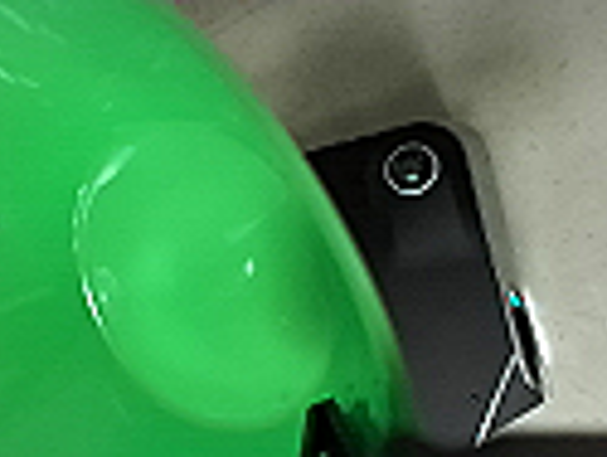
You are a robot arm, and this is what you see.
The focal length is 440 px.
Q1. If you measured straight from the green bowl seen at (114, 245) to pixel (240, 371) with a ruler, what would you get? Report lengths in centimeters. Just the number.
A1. 7.4

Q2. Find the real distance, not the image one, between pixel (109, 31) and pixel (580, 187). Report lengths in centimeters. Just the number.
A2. 71.3

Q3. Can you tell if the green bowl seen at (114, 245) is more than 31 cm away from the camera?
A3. No.

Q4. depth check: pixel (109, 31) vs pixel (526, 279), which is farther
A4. pixel (526, 279)

